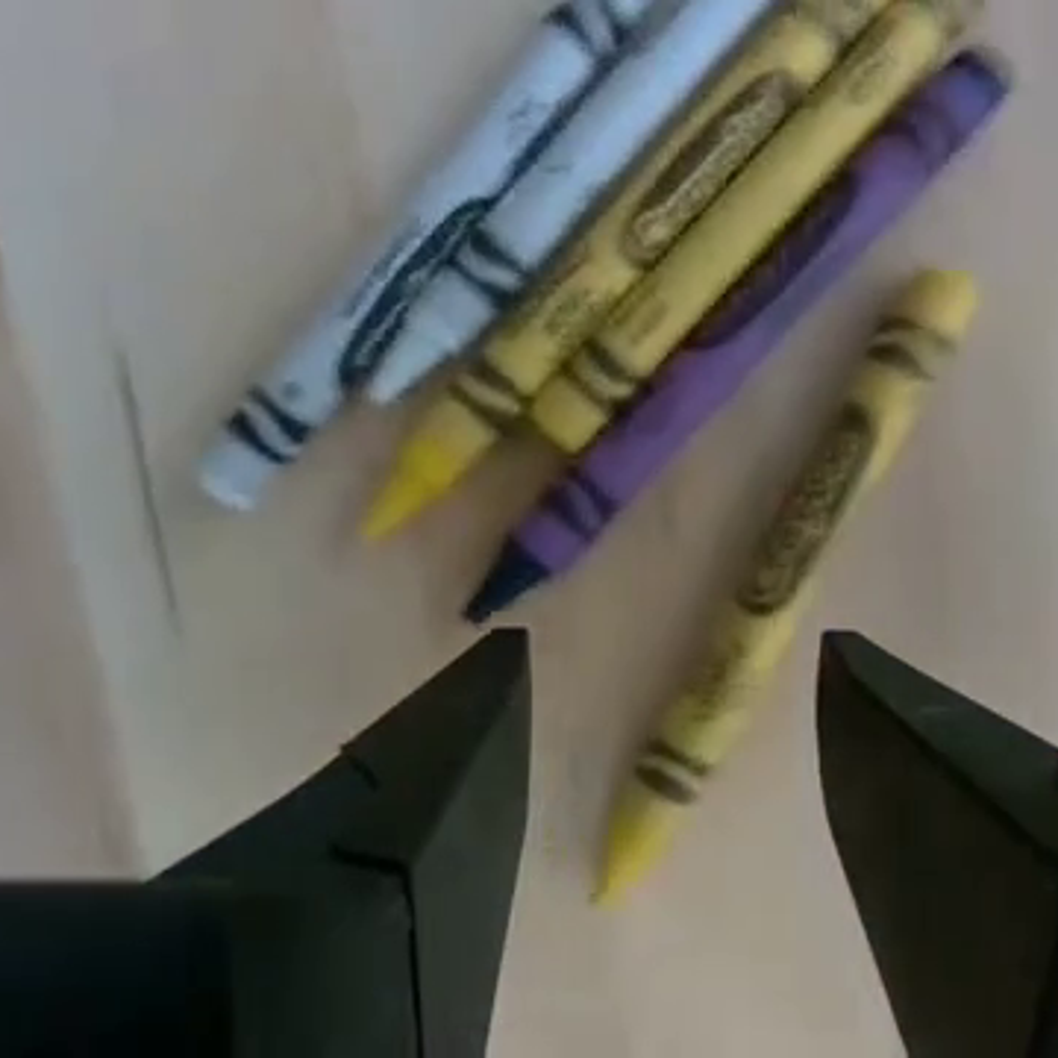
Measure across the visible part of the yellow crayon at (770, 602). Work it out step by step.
Actual span: about 9.2 cm
Opposite edges: (603, 903), (953, 274)
Span in pixels = sqrt((953 - 603)^2 + (903 - 274)^2) = 720 px
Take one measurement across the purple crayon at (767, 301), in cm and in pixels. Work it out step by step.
Actual span: about 9.4 cm
Opposite edges: (472, 621), (995, 57)
Span in pixels = sqrt((995 - 472)^2 + (621 - 57)^2) = 769 px
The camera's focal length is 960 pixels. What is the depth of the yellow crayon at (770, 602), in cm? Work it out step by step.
Distance from the camera = focal length * actual span / span in pixels = 960 * 9.2 / 720 = 12.3 cm
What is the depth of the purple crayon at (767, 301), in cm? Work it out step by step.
Distance from the camera = focal length * actual span / span in pixels = 960 * 9.4 / 769 = 11.7 cm
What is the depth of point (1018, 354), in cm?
12.3
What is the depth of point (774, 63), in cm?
11.3
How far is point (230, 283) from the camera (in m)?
0.116
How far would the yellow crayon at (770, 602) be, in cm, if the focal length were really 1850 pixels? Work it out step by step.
Distance from the camera = focal length * actual span / span in pixels = 1850 * 9.2 / 720 = 23.6 cm
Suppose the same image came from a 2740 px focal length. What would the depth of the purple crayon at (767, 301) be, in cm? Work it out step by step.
Distance from the camera = focal length * actual span / span in pixels = 2740 * 9.4 / 769 = 33.5 cm
